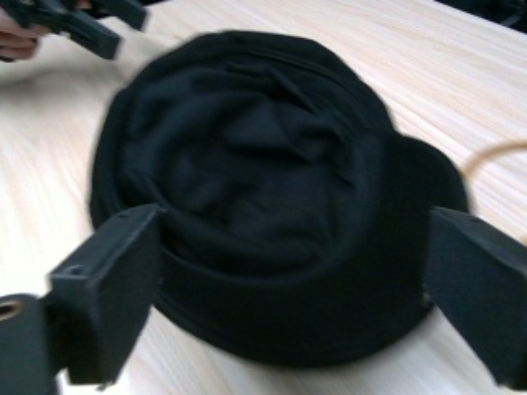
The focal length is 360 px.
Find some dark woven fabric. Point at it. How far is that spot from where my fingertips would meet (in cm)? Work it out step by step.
Where the fingertips would meet: pixel (284, 218), depth ≈ 11.2 cm
Dark woven fabric: pixel (251, 140), depth ≈ 24.0 cm
Ahead = object depth − fingertip depth = 24.0 − 11.2 = 12.8 cm
Right of the fingertips ≈ -1.2 cm
Down from the fingertips ≈ -4.4 cm
Total distance = √(ahead² + right² + down²) = √(12.8² + (-1.2)² + (-4.4)²) = 13.6 cm
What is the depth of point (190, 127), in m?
0.232
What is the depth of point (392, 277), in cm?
19.1
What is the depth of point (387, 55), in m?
0.401
